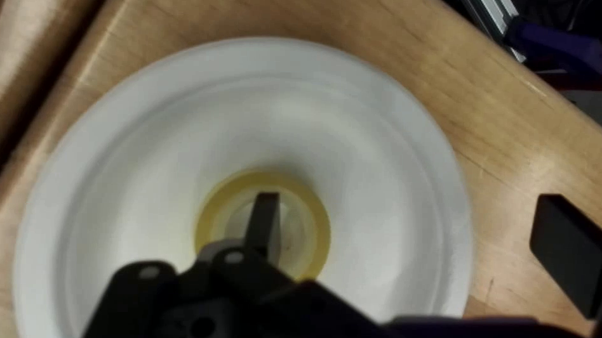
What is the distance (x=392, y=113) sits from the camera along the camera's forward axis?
0.171 meters

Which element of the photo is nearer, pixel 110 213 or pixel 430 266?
pixel 110 213

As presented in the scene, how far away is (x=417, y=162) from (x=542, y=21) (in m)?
0.367

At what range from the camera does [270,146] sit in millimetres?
163

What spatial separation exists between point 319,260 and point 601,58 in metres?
0.342

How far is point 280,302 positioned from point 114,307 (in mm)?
34

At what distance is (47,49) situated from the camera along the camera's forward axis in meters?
0.156

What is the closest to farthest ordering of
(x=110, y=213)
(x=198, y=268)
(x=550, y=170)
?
(x=198, y=268), (x=110, y=213), (x=550, y=170)

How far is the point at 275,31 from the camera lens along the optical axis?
170mm

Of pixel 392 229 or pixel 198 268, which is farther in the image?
pixel 392 229

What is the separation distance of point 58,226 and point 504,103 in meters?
0.176

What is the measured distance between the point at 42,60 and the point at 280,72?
0.078 metres

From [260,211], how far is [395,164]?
0.063 m

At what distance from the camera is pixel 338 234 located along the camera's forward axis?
0.175 metres

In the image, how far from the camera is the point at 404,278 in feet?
0.606

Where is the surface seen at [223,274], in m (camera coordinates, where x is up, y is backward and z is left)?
(-0.024, -0.108, 0.018)

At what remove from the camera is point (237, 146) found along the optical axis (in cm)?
15.9

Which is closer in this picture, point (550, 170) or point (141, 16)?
point (141, 16)

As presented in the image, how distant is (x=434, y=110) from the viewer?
0.191 meters

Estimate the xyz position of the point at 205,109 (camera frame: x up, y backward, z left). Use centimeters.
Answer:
(1.9, -14.9, 3.0)

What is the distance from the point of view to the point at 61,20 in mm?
154

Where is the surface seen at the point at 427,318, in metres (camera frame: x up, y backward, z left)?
(-0.032, -0.098, -0.027)

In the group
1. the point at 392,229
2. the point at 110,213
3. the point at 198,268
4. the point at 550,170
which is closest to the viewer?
the point at 198,268
